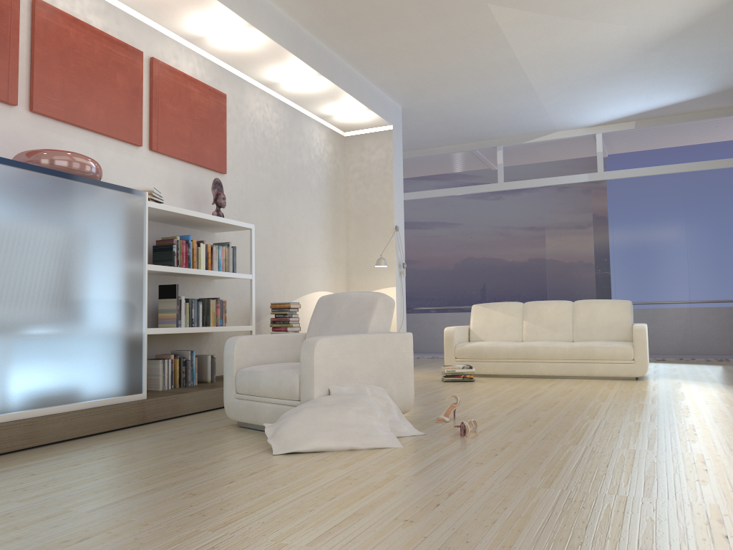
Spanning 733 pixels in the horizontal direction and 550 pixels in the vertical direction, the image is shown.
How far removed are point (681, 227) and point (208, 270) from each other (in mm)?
7156

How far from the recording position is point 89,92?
4.72 metres

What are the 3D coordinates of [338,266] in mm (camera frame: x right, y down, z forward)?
(-363, -118, 8366)

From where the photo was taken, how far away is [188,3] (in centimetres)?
512

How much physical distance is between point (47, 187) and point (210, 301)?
1927 mm

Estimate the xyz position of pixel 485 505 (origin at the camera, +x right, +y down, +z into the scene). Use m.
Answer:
(0.42, 0.82, 2.25)

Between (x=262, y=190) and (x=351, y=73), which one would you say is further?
(x=351, y=73)

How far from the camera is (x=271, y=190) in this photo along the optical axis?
6.98m

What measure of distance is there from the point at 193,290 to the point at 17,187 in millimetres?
2394

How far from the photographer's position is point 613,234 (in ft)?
31.6

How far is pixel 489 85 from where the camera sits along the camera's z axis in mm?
7994

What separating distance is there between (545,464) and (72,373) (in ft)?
8.78

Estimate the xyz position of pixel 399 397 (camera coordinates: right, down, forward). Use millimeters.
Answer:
(204, 770, 3983)

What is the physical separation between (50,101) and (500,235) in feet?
41.5

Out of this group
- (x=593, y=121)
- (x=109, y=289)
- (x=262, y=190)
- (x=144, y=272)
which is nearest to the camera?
(x=109, y=289)

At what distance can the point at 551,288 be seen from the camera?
9966mm

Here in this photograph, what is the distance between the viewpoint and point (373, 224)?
27.7 ft

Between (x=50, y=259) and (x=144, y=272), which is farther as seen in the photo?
(x=144, y=272)

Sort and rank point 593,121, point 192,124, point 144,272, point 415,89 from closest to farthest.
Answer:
point 144,272, point 192,124, point 415,89, point 593,121

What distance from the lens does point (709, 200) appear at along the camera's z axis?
9117mm

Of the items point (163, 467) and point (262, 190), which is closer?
point (163, 467)

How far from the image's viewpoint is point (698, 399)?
16.2ft

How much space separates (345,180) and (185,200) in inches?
131
